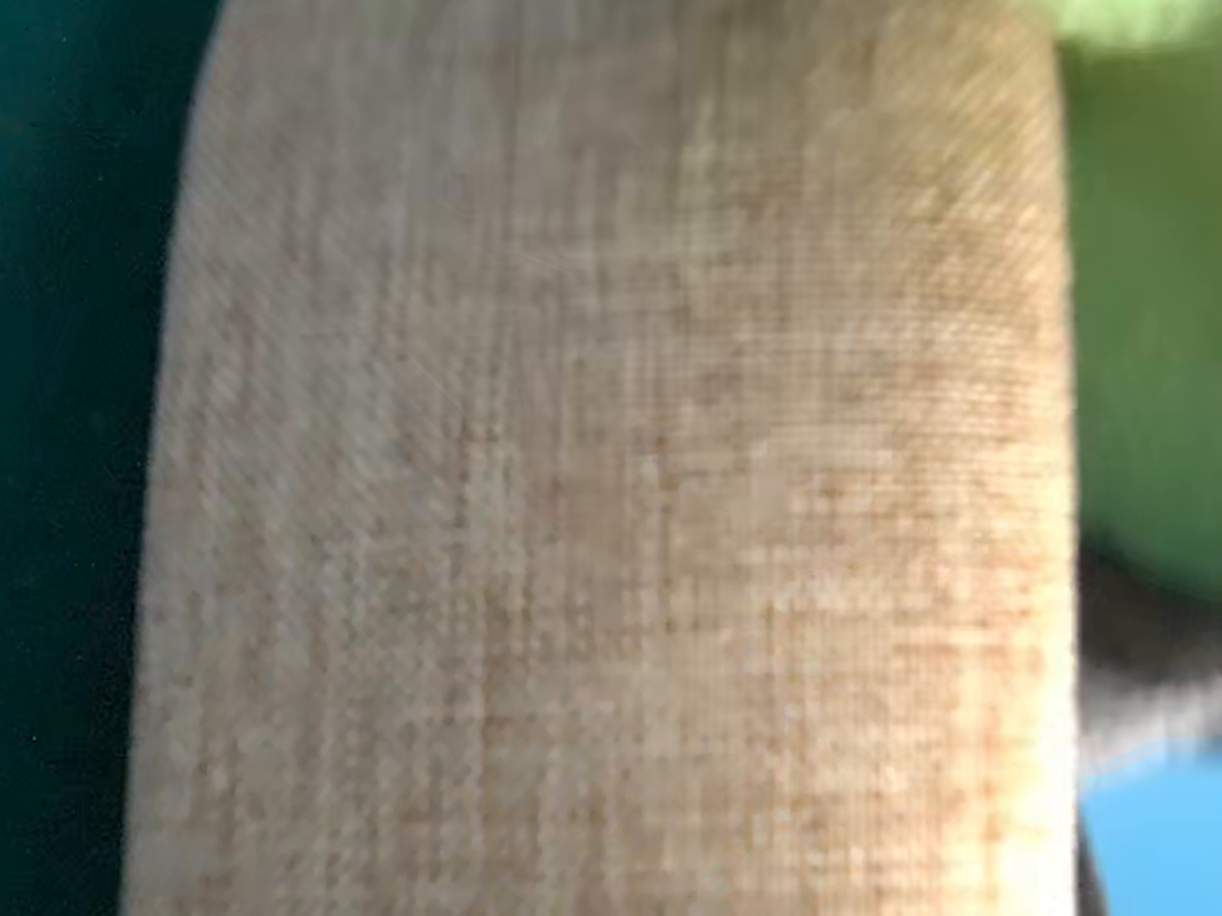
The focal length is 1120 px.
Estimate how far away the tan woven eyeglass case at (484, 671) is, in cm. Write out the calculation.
Real span ≈ 5.6 cm
Edge pixels: (140, 665), (1071, 683)
Span in the image = √((1071 - 140)² + (683 - 665)²) = 931 px
Depth = focal length · real span / span in the image = 1120 · 5.6 / 931 = 6.7 cm
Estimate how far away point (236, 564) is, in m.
0.07
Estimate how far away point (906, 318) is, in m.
0.06
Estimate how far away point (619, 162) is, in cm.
6.2
